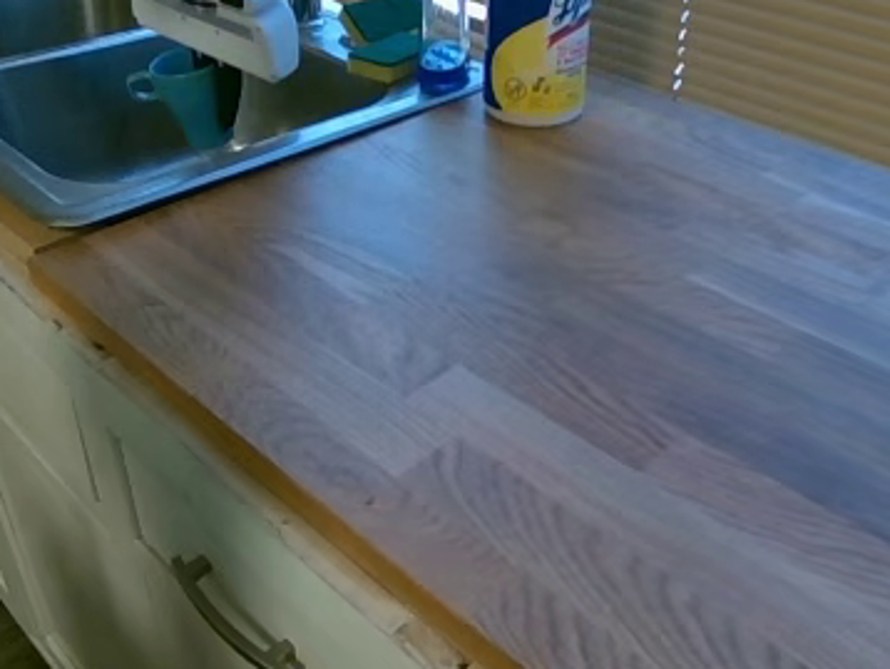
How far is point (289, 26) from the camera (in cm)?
96.9
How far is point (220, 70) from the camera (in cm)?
104.3
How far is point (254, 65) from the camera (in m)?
0.995
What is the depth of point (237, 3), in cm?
93.6
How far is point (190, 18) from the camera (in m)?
1.011
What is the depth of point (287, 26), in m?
0.966
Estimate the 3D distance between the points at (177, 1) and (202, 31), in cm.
4.0
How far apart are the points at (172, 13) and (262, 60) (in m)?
0.122
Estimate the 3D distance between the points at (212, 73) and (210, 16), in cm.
7.5
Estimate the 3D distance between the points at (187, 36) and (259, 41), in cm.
10.8
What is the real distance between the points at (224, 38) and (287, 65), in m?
0.074
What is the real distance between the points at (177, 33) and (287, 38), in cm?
14.5
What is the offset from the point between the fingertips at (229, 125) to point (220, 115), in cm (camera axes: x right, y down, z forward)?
-0.7, -0.8, -1.8
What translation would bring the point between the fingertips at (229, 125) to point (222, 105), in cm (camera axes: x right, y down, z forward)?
-0.1, -1.7, -3.1
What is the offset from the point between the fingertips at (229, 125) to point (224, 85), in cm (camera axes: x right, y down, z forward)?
0.7, -3.5, -5.3
